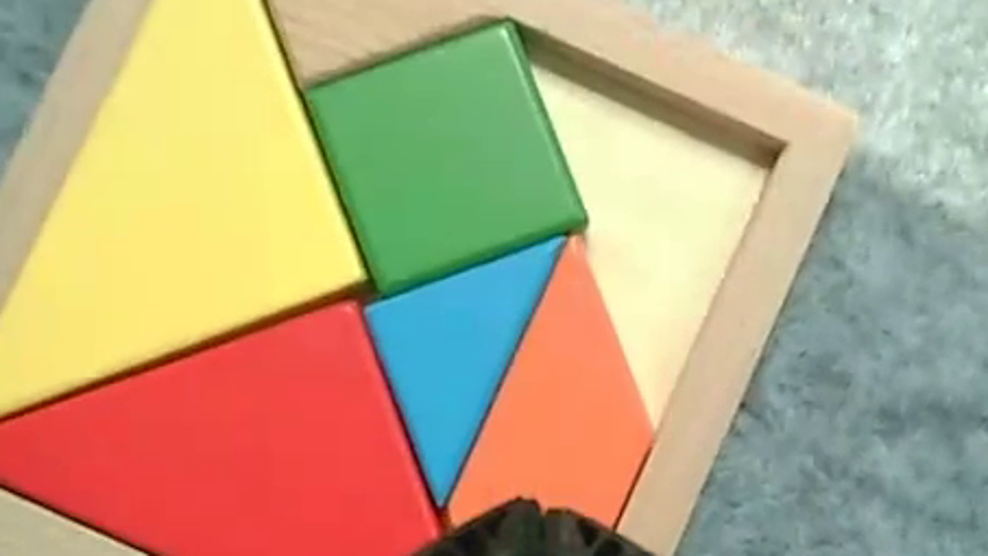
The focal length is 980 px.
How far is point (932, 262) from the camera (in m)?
0.17
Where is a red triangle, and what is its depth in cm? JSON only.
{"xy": [217, 461], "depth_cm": 15.3}
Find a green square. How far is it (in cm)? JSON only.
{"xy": [443, 147], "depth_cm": 15.6}
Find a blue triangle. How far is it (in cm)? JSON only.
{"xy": [456, 354], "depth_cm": 15.5}
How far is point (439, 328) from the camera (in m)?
0.15
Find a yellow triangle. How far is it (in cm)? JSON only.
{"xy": [173, 190], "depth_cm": 15.5}
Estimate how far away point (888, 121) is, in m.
0.17
